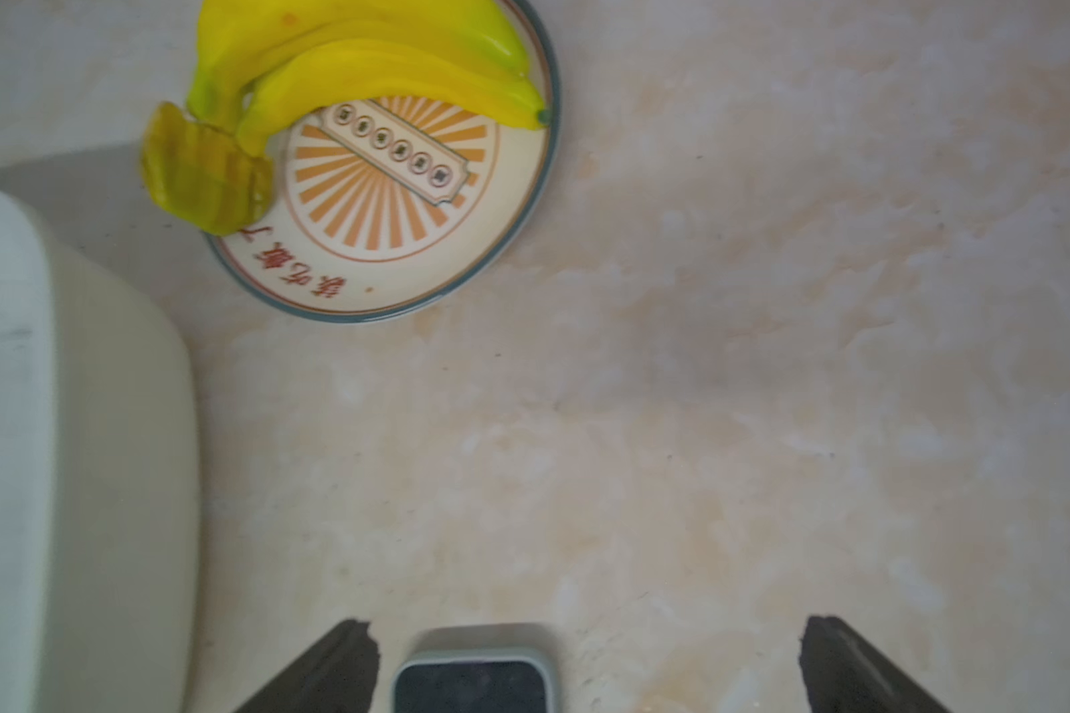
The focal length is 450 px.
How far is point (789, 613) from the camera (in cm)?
19.3
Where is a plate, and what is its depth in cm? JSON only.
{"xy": [387, 291], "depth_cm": 22.6}
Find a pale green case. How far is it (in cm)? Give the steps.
Location: (474, 696)
Edges: (392, 695), (561, 695)
Span in the image = 561 − 392 = 169 px
True span ≈ 7.5 cm
Depth = focal length × true span ÷ span in the image = 450 × 7.5 ÷ 169 = 20.0 cm
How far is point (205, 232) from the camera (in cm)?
23.1
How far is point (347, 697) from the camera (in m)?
0.081
